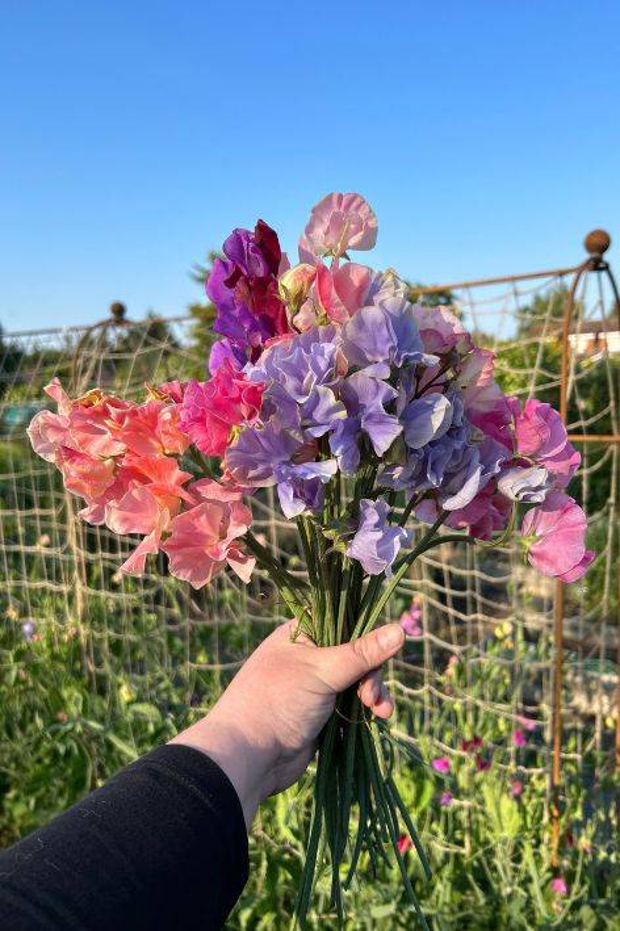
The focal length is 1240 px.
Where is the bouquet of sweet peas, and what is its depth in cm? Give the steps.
Location: (329, 466)
Opposite edges: (265, 225), (413, 897)
Size in pixels = √((413 - 265)² + (897 - 225)²) = 688 px
Actual size ≈ 39.0 cm
Distance from the camera = focal length × actual size / size in pixels = 1240 × 39.0 / 688 = 70.3 cm
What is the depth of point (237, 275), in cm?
70.2
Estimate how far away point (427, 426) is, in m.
0.664
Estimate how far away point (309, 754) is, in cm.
82.1
